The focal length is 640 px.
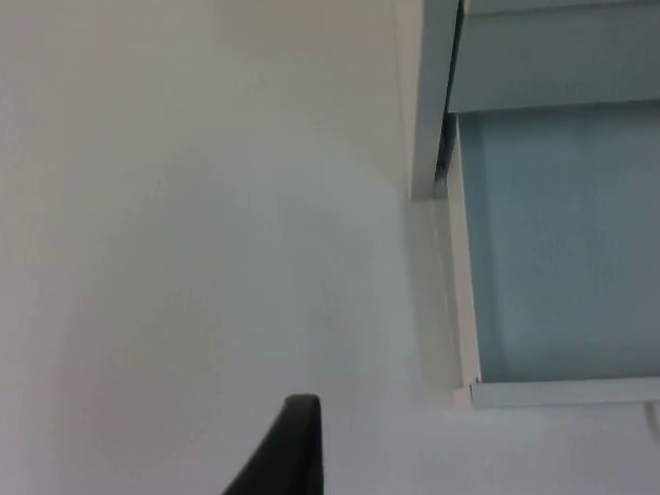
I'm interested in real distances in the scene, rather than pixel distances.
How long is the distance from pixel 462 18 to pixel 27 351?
1.124ft

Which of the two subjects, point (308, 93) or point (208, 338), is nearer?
point (208, 338)

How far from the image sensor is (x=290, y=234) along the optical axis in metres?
0.452

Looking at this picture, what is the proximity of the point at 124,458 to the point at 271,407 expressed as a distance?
3.71 inches

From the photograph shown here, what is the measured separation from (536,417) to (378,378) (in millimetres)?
97

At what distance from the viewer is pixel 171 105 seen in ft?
1.671

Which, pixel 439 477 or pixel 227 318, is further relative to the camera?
pixel 227 318

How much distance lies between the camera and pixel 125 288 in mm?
446

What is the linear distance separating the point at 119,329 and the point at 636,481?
0.331 meters

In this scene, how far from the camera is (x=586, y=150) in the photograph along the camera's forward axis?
43.4cm

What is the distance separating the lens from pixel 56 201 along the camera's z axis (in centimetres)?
48.1

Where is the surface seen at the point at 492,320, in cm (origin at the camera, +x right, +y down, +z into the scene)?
(10.3, 4.6, 40.9)

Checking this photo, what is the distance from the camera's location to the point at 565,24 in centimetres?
29.3

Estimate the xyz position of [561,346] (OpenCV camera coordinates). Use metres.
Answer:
(0.144, 0.061, 0.399)

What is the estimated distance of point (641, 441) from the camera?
374 mm

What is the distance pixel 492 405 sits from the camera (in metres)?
0.321

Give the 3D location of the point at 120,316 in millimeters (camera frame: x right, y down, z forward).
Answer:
(-141, 47, 437)

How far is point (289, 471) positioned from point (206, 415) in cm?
33.2

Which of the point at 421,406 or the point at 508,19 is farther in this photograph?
the point at 421,406

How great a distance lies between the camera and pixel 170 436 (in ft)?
1.313

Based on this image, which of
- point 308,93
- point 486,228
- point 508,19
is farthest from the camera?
point 308,93

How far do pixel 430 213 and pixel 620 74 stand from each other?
15.7 centimetres

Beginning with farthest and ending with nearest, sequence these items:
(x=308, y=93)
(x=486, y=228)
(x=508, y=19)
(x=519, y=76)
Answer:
(x=308, y=93) → (x=486, y=228) → (x=519, y=76) → (x=508, y=19)
